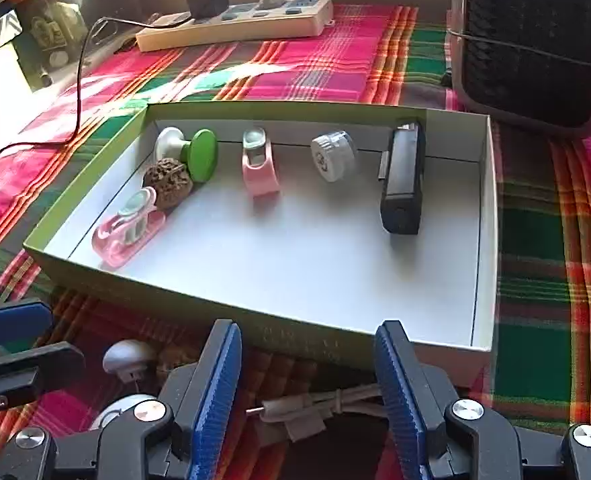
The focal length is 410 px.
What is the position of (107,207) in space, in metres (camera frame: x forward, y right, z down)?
(0.263, -0.129, -0.022)

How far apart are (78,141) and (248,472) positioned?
329 mm

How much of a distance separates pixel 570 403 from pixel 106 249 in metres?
0.240

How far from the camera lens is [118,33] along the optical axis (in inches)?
23.16

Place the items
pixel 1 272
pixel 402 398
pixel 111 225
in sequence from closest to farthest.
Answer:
pixel 402 398
pixel 111 225
pixel 1 272

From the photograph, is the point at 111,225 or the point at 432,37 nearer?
the point at 111,225

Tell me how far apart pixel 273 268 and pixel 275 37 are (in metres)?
0.323

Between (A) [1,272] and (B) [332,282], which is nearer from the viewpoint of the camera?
(B) [332,282]

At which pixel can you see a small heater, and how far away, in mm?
(536,39), 198 mm

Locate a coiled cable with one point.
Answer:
[314,411]

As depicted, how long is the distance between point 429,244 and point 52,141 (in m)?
0.366

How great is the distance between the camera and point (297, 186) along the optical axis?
0.806 ft

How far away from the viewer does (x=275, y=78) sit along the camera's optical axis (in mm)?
347

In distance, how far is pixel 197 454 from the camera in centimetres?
7.3

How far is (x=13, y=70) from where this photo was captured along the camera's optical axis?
1.476ft

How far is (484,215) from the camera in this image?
0.651 ft

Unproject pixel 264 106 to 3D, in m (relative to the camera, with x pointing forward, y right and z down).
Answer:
(0.256, -0.020, -0.086)

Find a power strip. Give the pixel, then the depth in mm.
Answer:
(240,21), 422 mm

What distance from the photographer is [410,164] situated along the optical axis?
20.2 cm

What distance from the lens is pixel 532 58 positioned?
8.14 inches
